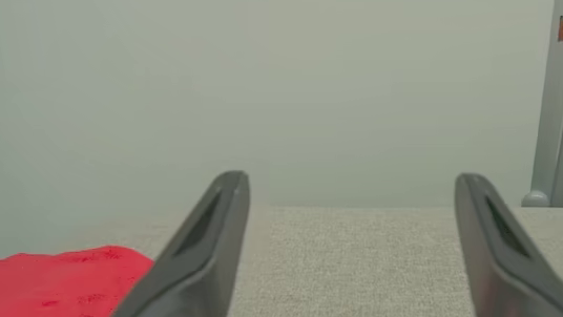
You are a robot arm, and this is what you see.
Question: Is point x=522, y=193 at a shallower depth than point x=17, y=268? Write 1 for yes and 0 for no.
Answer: 0

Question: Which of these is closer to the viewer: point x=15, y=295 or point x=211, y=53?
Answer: Point x=15, y=295

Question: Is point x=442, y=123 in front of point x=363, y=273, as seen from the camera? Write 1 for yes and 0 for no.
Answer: 0

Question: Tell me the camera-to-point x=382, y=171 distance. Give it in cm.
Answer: 76 cm

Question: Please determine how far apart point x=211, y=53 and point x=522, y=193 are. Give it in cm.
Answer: 50 cm

